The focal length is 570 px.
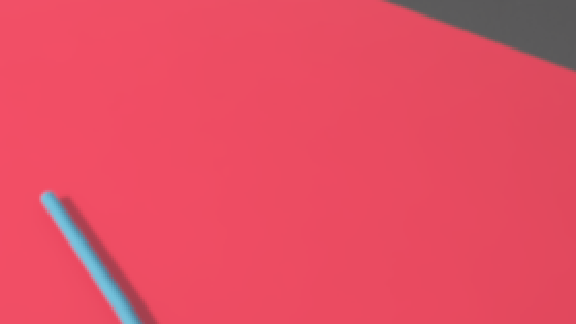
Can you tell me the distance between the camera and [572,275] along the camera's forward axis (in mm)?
266

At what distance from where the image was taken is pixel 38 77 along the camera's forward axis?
28.4cm

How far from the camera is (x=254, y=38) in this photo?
34.7cm

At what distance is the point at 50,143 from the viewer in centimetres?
25.3

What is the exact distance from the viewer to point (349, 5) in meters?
0.395
